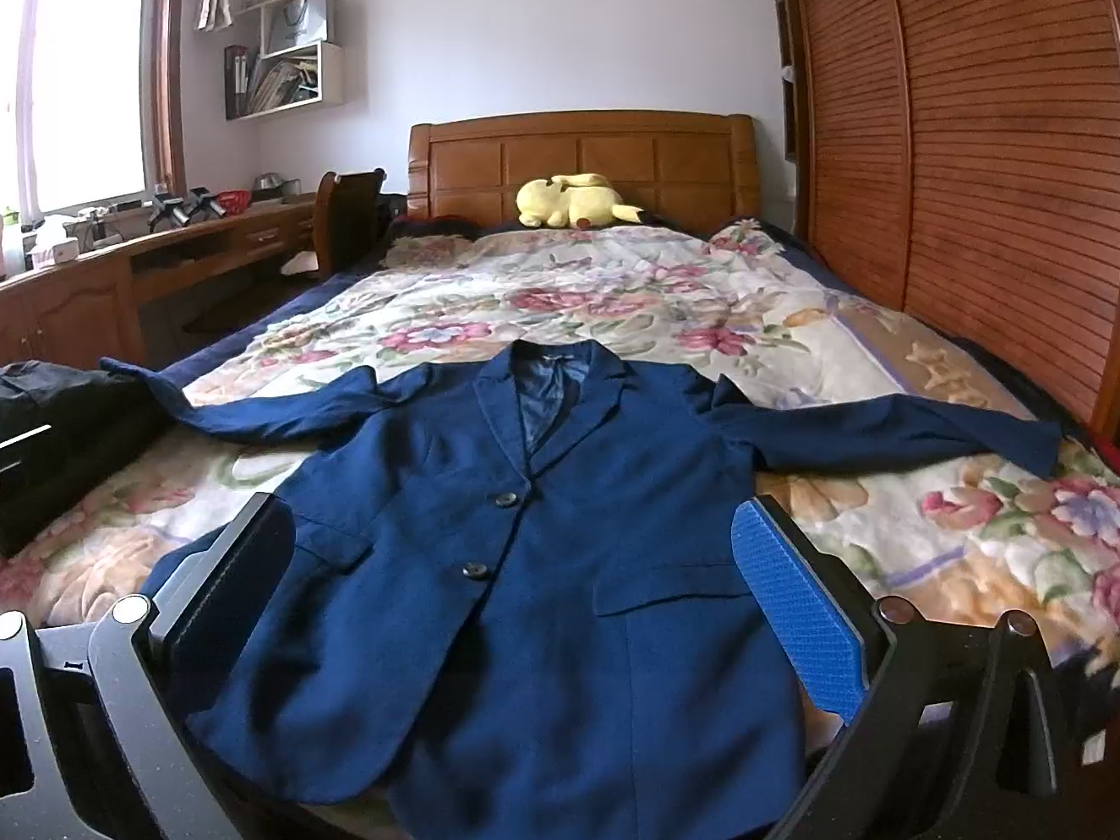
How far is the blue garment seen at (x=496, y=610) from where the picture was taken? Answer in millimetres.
Approx. 299 millimetres
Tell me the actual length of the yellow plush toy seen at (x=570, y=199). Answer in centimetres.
Approx. 38.2 centimetres
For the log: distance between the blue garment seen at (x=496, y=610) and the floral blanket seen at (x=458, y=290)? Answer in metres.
Approx. 1.147 metres
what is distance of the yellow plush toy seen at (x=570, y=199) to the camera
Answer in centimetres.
Approx. 191.8 centimetres
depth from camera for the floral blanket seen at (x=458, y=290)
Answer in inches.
Approx. 54.9 inches
